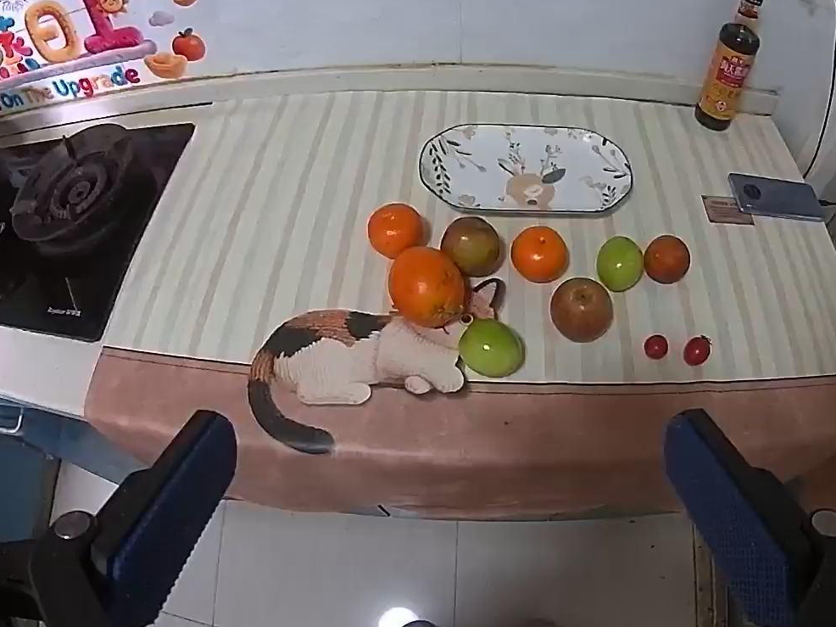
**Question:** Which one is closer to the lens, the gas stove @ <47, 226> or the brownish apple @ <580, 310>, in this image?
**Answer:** That's the brownish apple.

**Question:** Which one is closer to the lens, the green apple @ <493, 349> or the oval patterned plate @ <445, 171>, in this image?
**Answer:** That's the green apple.

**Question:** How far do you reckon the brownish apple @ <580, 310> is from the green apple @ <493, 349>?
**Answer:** About 0.097 m apart.

